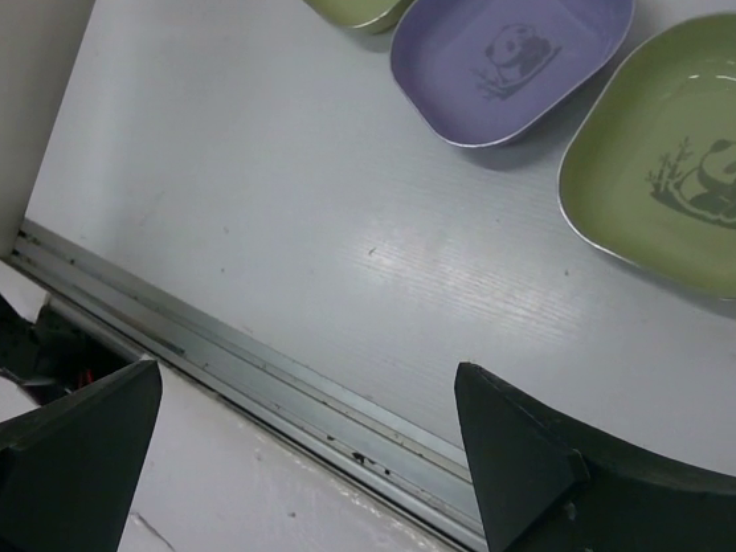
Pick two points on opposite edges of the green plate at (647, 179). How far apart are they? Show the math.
True size: about 13.4 cm
Edges: (647, 41), (647, 269)
Size in the image = 269 - 41 = 228 px
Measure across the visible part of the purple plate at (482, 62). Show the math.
True size: about 14.2 cm
Edges: (392, 70), (597, 70)
Size in the image = 597 - 392 = 205 px
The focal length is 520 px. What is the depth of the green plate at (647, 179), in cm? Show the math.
Distance = focal length * true size / size in the image = 520 * 13.4 / 228 = 30.6 cm
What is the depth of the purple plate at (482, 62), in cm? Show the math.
Distance = focal length * true size / size in the image = 520 * 14.2 / 205 = 36.0 cm
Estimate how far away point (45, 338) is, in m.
0.545
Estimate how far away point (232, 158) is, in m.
0.514
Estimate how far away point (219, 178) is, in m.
0.520
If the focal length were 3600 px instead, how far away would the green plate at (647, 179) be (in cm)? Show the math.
Distance = focal length * true size / size in the image = 3600 * 13.4 / 228 = 211.6 cm
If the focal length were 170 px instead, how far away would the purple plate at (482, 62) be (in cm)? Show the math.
Distance = focal length * true size / size in the image = 170 * 14.2 / 205 = 11.8 cm
